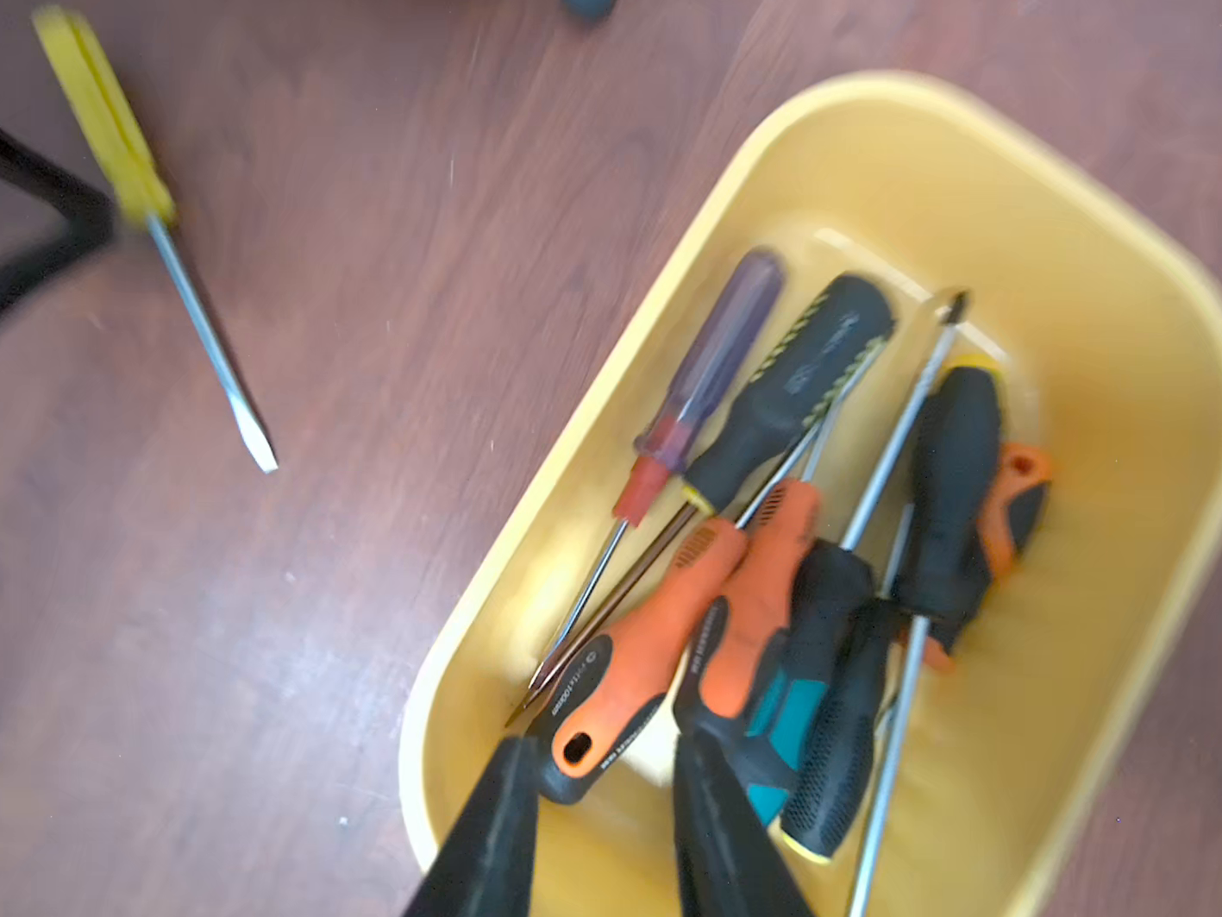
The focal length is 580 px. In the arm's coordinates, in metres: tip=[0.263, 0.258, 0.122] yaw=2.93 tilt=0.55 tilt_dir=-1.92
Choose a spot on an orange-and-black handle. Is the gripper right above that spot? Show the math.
Orange-and-black handle: at (636, 650)
Going straight down, the gripper lands at: (588, 623)
Error right in the picture ≈ 0.014 m
Error up in the picture ≈ -0.004 m
Picture right, in the arm's axes = (cos(yaw), sin(yaw)) = (cos(2.93), sin(2.93)) = (-0.978, 0.210)
Picture up, in the arm's axes = (-sin(yaw), cos(yaw)) = (-0.210, -0.978)
Move = error right * picture right + error up * picture up = 0.014 * (-0.978, 0.210) + (-0.004) * (-0.210, -0.978) = (-0.013, 0.007) m
Goal = tip + move = (0.263, 0.258) + (-0.013, 0.007) = (0.250, 0.265) m
Distance to move = sqrt((-0.013)^2 + 0.007^2) = 0.015 m
Lined up (within 0.02 m)? 0.015 < 0.02, so yes
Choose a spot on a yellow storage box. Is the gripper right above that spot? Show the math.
Yellow storage box: at (1084, 228)
Going straight down, the gripper lands at: (588, 623)
Error right in the picture ≈ 0.145 m
Error up in the picture ≈ 0.118 m
Picture right, in the arm's axes = (cos(yaw), sin(yaw)) = (cos(2.93), sin(2.93)) = (-0.978, 0.210)
Picture up, in the arm's axes = (-sin(yaw), cos(yaw)) = (-0.210, -0.978)
Move = error right * picture right + error up * picture up = 0.145 * (-0.978, 0.210) + 0.118 * (-0.210, -0.978) = (-0.167, -0.085) m
Goal = tip + move = (0.263, 0.258) + (-0.167, -0.085) = (0.096, 0.173) m
Distance to move = sqrt((-0.167)^2 + (-0.085)^2) = 0.187 m
Lined up (within 0.02 m)? 0.187 >= 0.02, so no
